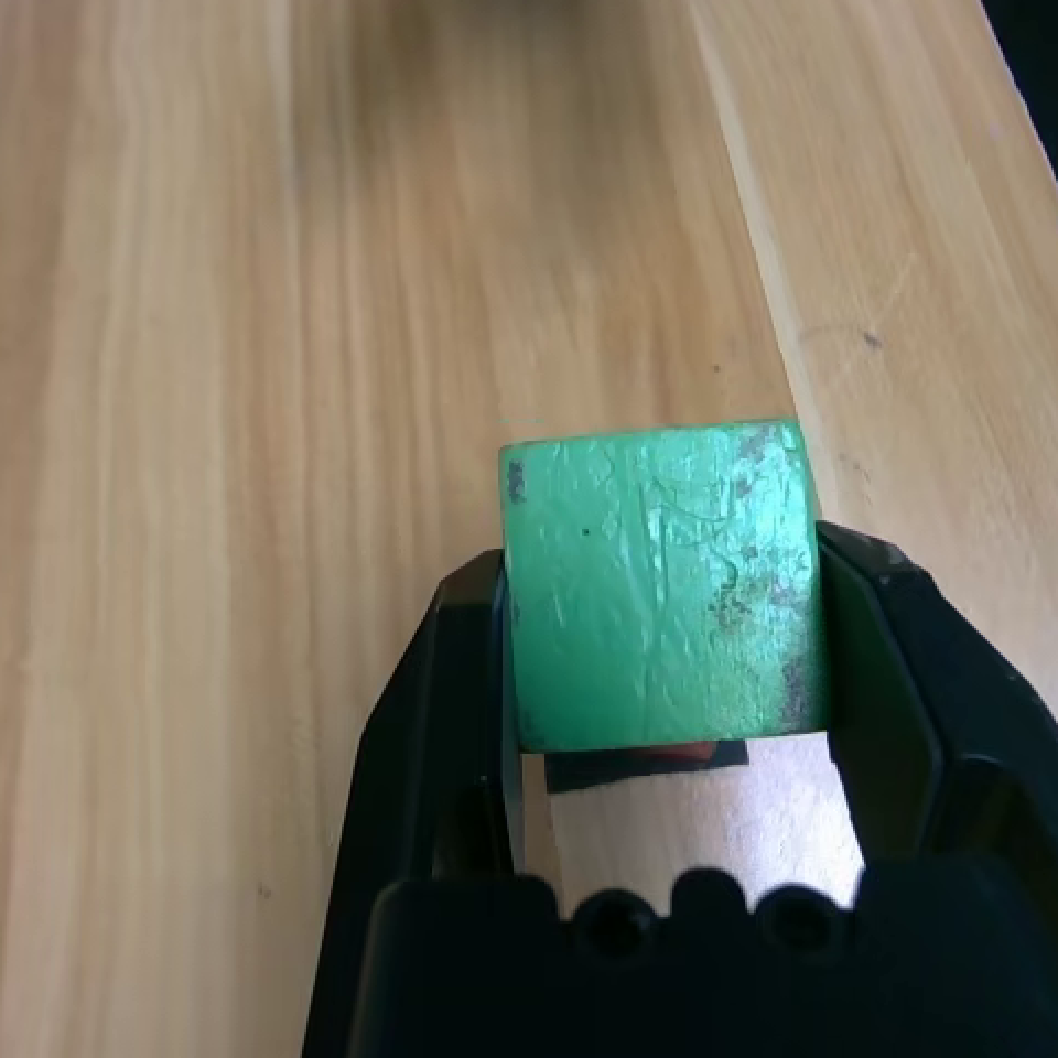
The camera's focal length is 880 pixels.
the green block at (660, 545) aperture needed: 3.8 cm
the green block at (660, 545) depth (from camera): 11.1 cm
